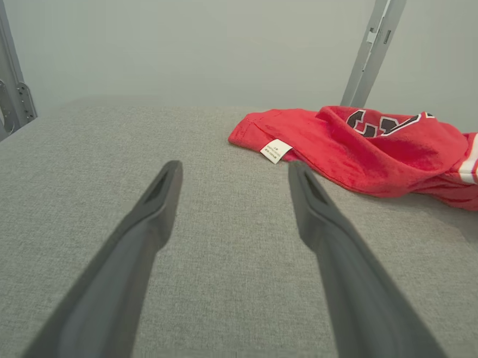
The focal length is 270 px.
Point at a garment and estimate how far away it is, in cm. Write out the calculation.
Position in the image: (390, 155)
Edges: (398, 196), (411, 116)
Size in pixels = sqrt((411 - 398)^2 + (196 - 116)^2) = 81 px
Physical size: about 8.6 cm
Distance = focal length * physical size / size in pixels = 270 * 8.6 / 81 = 28.7 cm
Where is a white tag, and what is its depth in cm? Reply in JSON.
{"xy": [276, 148], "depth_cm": 32.6}
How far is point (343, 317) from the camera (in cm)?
6.2
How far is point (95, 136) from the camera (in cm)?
34.8
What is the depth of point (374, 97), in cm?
79.4
